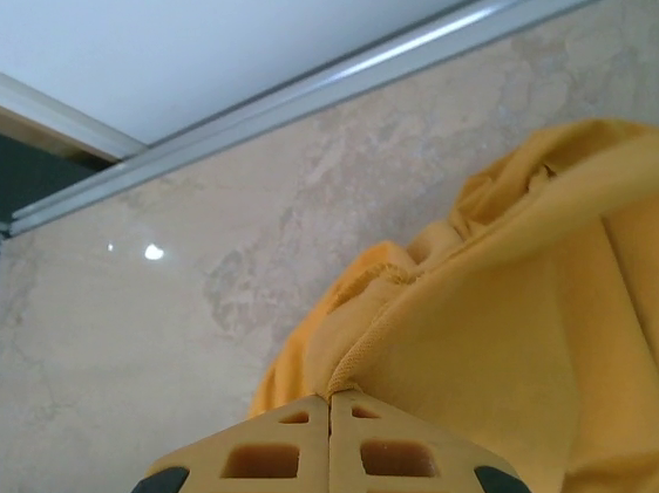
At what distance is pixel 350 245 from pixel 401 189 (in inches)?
2.37

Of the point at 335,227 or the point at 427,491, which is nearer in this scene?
the point at 427,491

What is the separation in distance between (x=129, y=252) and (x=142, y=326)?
0.312ft

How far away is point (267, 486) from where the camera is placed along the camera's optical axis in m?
0.063

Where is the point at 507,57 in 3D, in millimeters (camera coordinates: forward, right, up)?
(339, 131, 139)

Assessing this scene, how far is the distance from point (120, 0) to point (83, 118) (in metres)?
0.232

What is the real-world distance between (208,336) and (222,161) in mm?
181

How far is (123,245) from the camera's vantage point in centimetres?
53.9

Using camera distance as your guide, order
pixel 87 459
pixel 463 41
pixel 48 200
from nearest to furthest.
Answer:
pixel 463 41
pixel 87 459
pixel 48 200

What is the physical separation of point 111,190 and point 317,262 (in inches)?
13.62

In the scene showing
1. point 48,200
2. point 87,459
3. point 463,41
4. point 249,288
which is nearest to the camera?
point 463,41

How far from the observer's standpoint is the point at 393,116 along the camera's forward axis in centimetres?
38.0

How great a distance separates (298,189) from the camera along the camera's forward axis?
0.416 meters

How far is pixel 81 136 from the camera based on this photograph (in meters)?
0.631

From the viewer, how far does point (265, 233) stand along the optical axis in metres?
0.424

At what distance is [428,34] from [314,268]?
0.216 m

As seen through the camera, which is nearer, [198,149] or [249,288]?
[249,288]

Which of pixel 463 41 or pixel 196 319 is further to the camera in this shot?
pixel 196 319

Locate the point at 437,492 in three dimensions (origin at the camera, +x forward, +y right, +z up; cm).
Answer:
(6.2, 1.5, -3.3)

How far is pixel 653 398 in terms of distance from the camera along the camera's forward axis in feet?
0.711

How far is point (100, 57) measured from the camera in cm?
49.4

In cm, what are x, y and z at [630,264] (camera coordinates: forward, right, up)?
(23.1, 15.2, -0.9)

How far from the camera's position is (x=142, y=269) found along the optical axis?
0.509 meters
